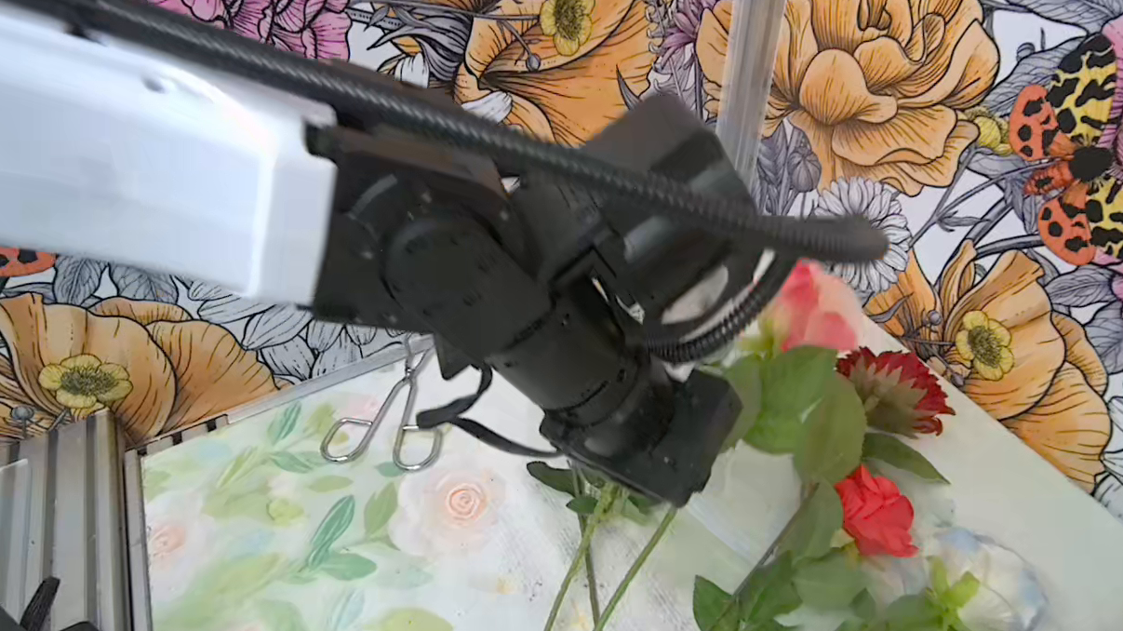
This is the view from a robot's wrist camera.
**Do you know how wide the red flower located at <879, 514> is? Roughly is fine.**
roughly 50 millimetres

**How far is the red flower located at <879, 514> from me, looking through this camera? Roughly is fine.**
Depth: 464 millimetres.

